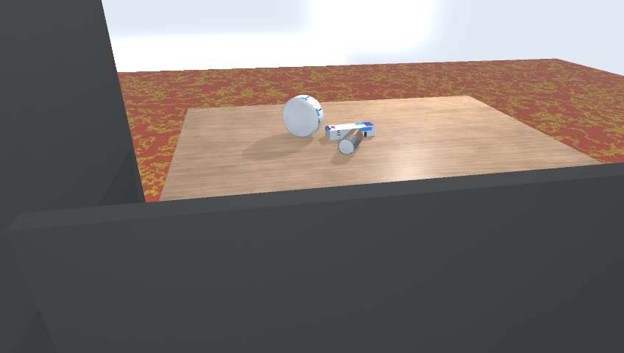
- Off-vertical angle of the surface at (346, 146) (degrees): 0
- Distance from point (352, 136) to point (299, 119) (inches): 5
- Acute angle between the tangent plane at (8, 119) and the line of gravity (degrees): 0
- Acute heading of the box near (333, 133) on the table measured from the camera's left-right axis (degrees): 16
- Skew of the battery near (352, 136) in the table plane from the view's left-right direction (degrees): 68
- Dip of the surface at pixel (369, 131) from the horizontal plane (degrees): 89
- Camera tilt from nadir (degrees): 63
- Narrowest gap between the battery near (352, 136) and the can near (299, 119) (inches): 2
